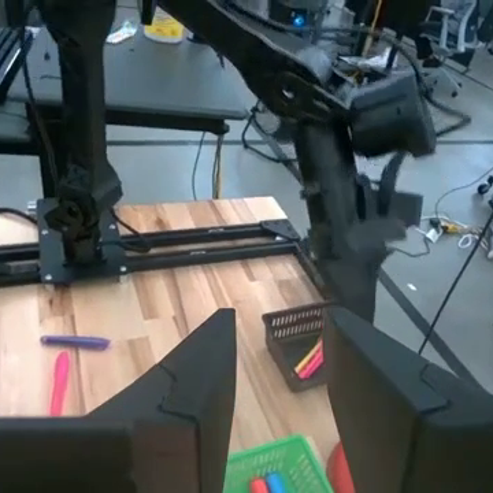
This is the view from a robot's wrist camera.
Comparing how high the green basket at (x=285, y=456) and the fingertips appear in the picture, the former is lower.
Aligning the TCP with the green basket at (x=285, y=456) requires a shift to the right.
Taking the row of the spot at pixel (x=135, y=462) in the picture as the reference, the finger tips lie above it.
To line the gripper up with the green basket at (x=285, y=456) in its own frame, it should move 1.5 inches to the right and 12.9 inches down.
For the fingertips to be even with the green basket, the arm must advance 11.0 inches.
